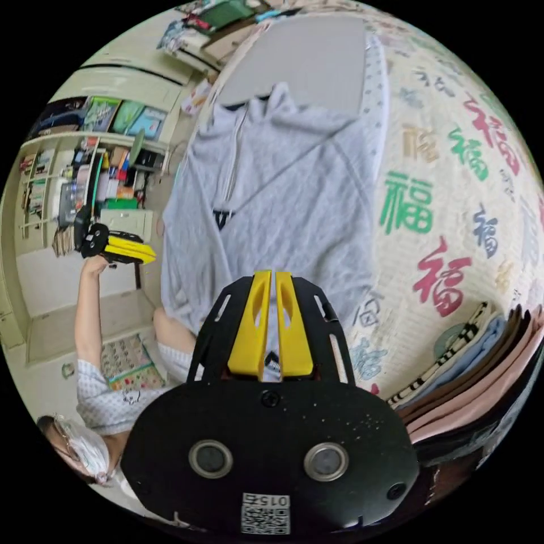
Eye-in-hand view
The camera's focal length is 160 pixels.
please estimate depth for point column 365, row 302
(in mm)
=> roughly 285 millimetres
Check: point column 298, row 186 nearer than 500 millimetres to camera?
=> yes
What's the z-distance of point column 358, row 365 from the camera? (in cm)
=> roughly 30.7 centimetres
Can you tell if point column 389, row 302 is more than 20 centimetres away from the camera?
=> yes
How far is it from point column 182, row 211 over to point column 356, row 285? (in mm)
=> roughly 585 millimetres
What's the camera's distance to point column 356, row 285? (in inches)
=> roughly 10.9 inches
